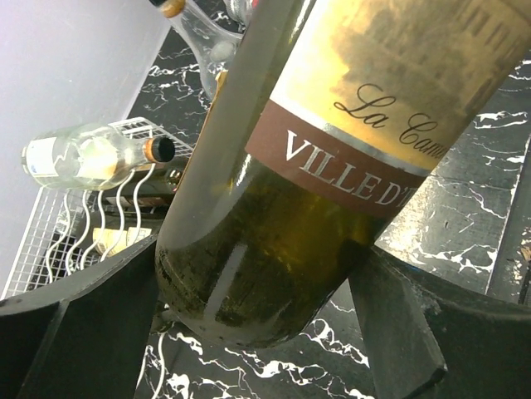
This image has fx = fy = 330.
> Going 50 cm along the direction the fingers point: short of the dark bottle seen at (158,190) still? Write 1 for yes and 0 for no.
0
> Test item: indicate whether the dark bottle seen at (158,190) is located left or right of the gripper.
Going by the photo, left.
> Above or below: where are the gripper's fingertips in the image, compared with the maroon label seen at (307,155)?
In the image, the gripper's fingertips are below the maroon label seen at (307,155).
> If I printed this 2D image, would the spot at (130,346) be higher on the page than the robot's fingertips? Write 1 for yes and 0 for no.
0.
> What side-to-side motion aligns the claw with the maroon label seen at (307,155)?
1.4 cm right, more or less.
